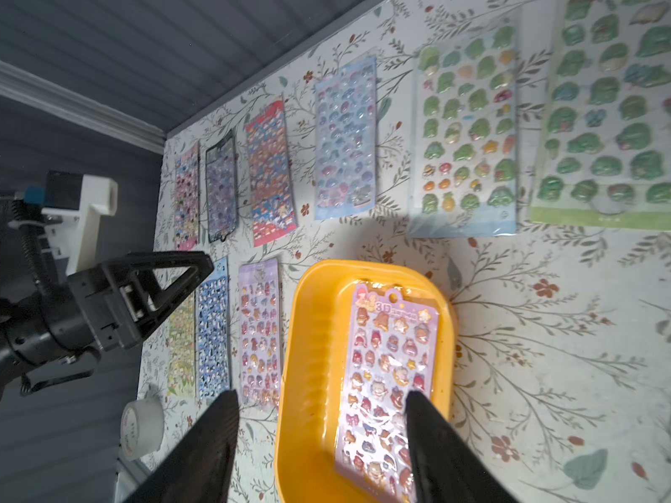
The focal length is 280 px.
* **the surface at (74,385) depth:** 610 mm
* **the surface at (222,49) distance to camera:** 478 mm
* **the surface at (82,484) camera distance:** 617 mm
* **the surface at (628,153) camera depth:** 216 mm
* **the surface at (386,91) depth:** 341 mm
* **closest between the surface at (185,403) and the surface at (334,97):** the surface at (334,97)
